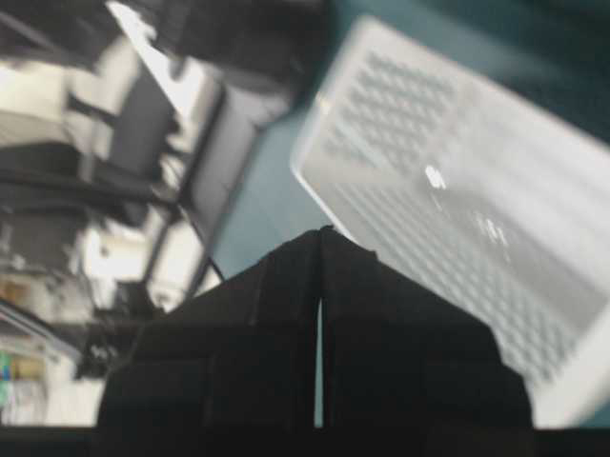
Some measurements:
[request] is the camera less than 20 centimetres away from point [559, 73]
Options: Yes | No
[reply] No
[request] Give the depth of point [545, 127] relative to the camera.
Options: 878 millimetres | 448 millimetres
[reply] 448 millimetres
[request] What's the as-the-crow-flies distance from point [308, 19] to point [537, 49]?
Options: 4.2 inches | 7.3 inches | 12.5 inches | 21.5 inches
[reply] 12.5 inches
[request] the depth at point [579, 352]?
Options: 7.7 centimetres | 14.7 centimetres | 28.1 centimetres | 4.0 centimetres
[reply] 28.1 centimetres
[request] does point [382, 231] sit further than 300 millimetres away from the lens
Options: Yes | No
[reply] Yes
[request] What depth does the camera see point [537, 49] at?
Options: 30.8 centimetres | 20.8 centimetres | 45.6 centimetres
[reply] 45.6 centimetres
